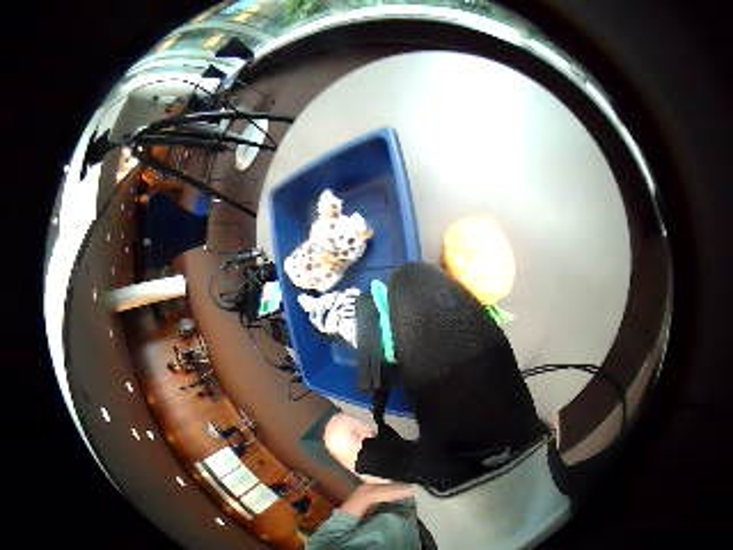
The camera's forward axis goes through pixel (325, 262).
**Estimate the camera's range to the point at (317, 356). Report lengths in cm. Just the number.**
35.2

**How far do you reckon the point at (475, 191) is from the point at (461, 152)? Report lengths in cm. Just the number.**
6.7

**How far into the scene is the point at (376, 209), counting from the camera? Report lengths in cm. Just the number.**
31.0

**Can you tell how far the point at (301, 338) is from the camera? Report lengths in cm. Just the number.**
33.3

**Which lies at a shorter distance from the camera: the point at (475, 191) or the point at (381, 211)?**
point at (475, 191)

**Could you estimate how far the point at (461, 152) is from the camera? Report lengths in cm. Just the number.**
20.3

